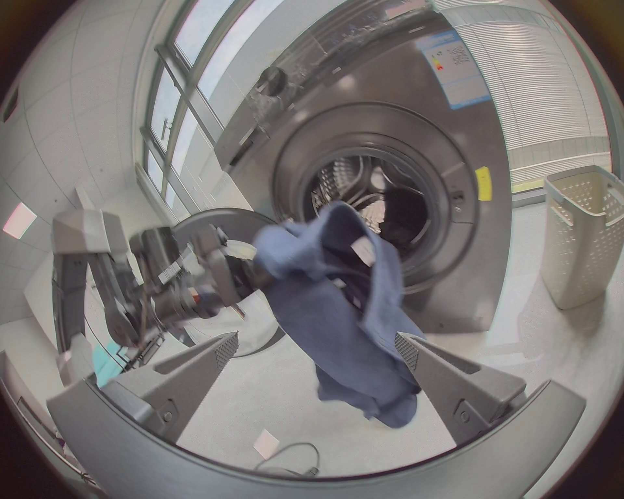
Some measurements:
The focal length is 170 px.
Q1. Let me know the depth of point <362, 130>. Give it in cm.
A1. The depth is 23.4 cm.

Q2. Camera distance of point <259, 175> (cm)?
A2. Depth: 39.1 cm.

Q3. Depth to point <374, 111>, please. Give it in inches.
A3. Looks like 8.0 in.

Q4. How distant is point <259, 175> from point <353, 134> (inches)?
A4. Around 9.7 in.

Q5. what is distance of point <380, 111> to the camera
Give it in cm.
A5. 19.9 cm or so.

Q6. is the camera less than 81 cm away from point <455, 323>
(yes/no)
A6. Yes

